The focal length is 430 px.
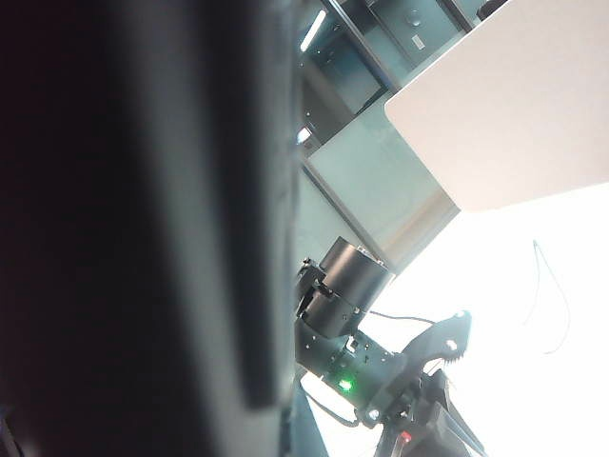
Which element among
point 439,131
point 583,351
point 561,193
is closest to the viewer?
point 583,351

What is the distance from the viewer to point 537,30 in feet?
1.985

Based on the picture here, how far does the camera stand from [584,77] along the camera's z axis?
0.606m

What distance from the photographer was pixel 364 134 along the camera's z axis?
10.267 feet

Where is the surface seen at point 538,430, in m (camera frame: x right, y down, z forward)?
(0.226, 0.202, 0.430)

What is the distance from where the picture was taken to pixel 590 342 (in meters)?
0.478

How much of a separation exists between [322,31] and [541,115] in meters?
2.737

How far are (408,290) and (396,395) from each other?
621mm

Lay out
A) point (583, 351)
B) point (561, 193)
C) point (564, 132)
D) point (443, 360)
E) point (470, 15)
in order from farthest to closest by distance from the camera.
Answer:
point (470, 15), point (561, 193), point (564, 132), point (583, 351), point (443, 360)

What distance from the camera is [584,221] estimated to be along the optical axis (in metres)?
0.693

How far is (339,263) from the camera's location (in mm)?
367

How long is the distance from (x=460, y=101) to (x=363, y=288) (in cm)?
56.5

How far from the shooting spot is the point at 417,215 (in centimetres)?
314.8

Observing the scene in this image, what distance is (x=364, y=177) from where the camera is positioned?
3121 mm

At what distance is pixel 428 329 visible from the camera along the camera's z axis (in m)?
0.351

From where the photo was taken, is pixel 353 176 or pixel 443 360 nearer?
pixel 443 360

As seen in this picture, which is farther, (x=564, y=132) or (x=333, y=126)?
(x=333, y=126)

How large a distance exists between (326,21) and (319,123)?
2.409 ft

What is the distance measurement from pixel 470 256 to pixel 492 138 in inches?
9.26

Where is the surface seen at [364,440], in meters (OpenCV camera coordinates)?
(0.077, 0.300, 0.612)

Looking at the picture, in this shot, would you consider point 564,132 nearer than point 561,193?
Yes

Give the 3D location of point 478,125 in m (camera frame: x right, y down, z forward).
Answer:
(0.313, -0.190, 0.808)

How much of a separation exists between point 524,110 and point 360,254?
51.8cm
